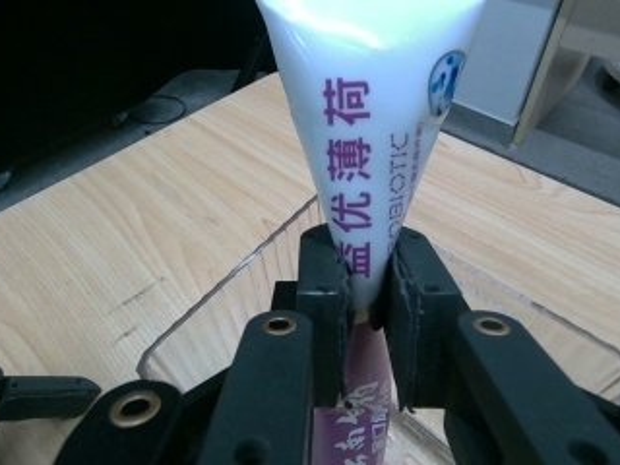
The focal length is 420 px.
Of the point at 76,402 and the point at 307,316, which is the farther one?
the point at 76,402

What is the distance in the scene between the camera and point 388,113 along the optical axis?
67 millimetres

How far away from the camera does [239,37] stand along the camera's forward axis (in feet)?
5.42

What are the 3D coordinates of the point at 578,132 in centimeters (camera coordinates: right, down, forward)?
(88.1, -32.7, 134.6)

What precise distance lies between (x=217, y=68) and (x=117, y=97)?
0.41 m

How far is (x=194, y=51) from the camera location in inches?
60.72

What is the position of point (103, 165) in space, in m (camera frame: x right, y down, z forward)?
(-0.176, -0.057, 0.363)

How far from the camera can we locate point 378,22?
61mm

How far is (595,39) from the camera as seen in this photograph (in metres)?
1.03

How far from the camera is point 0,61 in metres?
1.12

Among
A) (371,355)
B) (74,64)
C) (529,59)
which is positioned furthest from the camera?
(74,64)

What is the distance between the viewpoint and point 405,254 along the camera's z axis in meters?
0.09

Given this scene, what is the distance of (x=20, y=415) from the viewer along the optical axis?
0.20 m

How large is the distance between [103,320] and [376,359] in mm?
217

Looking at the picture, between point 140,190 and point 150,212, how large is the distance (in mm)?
29

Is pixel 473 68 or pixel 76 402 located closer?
pixel 76 402

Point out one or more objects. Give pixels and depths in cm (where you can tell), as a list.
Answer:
- clear tray (233, 291)
- white tube (369, 124): 6.9 cm

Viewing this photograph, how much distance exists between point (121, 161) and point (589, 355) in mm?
360
